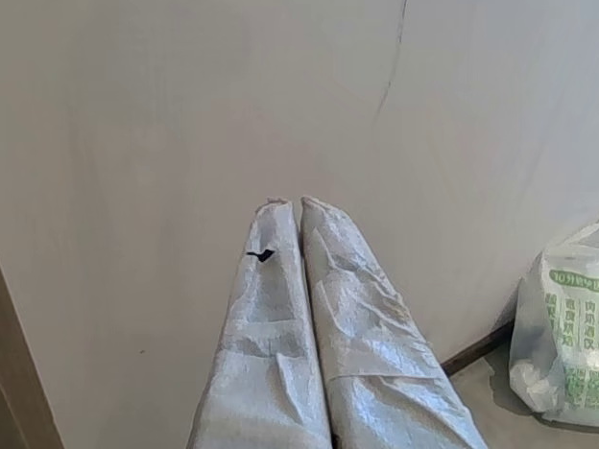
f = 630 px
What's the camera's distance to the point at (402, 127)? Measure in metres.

0.606 m

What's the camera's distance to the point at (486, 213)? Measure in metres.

0.827 m

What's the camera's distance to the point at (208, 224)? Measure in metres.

0.522 m

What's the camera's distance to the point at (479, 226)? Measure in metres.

0.839 m

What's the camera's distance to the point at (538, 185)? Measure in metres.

0.871 m

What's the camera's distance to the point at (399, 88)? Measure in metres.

0.571 m

